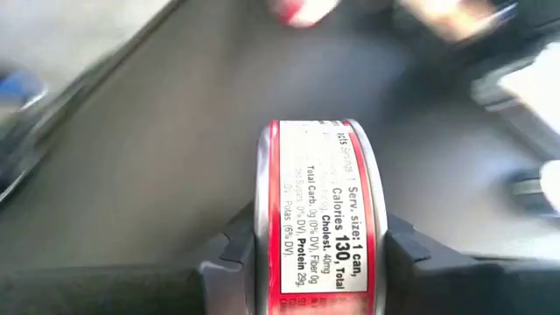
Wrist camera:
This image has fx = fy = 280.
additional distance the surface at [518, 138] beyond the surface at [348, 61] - 3.0 inches
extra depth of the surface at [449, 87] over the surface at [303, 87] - 3.4 inches
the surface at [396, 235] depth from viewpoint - 2.8 inches
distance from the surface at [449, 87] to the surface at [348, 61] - 6.8 inches
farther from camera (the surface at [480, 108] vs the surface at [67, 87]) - the surface at [480, 108]
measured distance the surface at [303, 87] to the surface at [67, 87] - 9.1 inches
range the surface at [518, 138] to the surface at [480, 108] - 3.2 inches
